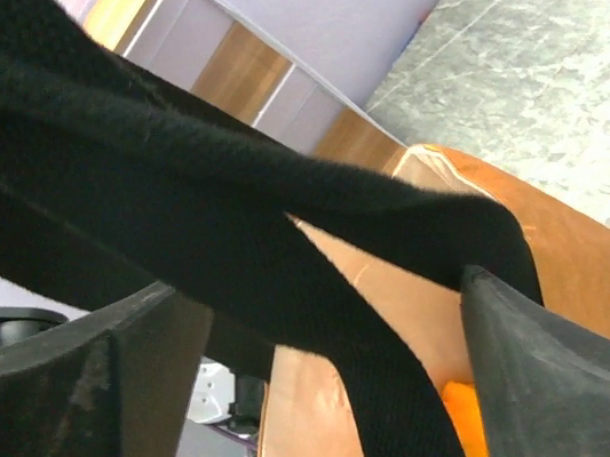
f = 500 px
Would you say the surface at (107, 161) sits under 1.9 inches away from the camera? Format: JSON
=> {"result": false}
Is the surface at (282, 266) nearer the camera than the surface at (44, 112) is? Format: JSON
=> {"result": false}
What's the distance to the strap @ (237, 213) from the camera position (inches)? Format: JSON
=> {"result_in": 3.9}
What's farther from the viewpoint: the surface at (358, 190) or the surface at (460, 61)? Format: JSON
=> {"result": "surface at (460, 61)"}
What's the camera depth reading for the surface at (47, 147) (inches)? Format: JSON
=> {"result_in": 3.4}
